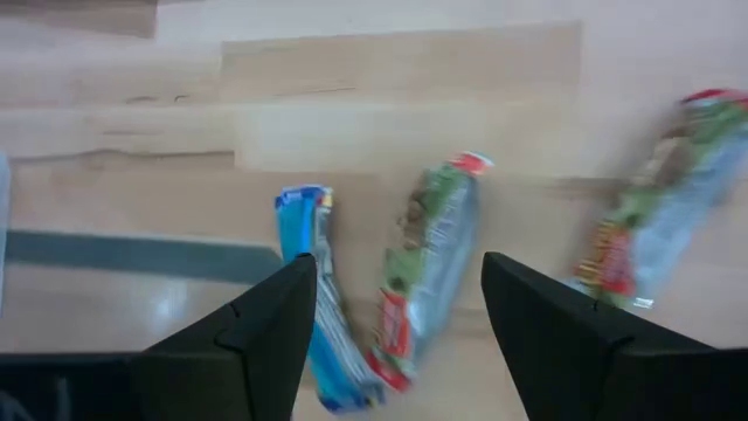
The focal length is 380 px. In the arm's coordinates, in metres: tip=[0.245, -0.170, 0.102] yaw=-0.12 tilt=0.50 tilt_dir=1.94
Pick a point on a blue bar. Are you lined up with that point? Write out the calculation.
Blue bar: pixel (331, 326)
Spot straight below the gripper: (436, 256)
Gap right in the picture ≈ -0.056 m
Gap up in the picture ≈ -0.038 m
Picture right, in the arm's axes = (cos(yaw), sin(yaw)) = (cos(-0.12), sin(-0.12)) = (0.993, -0.120)
Picture up, in the arm's axes = (-sin(yaw), cos(yaw)) = (0.120, 0.993)
Move = gap right × picture right + gap up × picture up = -0.056 × (0.993, -0.120) + (-0.038) × (0.120, 0.993) = (-0.060, -0.031) m
Target = tip + move = (0.245, -0.170) + (-0.060, -0.031) = (0.185, -0.201) m
Length of the move = √((-0.060)² + (-0.031)²) = 0.068 m
Lined up (within 0.02 m)? 0.068 ≥ 0.02, so no
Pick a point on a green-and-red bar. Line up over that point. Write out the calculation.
Green-and-red bar: pixel (426, 275)
Spot straight below the gripper: (436, 256)
Gap right in the picture ≈ -0.006 m
Gap up in the picture ≈ -0.010 m
Picture right, in the arm's axes = (cos(yaw), sin(yaw)) = (cos(-0.12), sin(-0.12)) = (0.993, -0.120)
Picture up, in the arm's axes = (-sin(yaw), cos(yaw)) = (0.120, 0.993)
Move = gap right × picture right + gap up × picture up = -0.006 × (0.993, -0.120) + (-0.010) × (0.120, 0.993) = (-0.007, -0.009) m
Target = tip + move = (0.245, -0.170) + (-0.007, -0.009) = (0.238, -0.179) m
Length of the move = √((-0.007)² + (-0.009)²) = 0.011 m
Lined up before moving (within 0.02 m)? 0.011 < 0.02, so yes
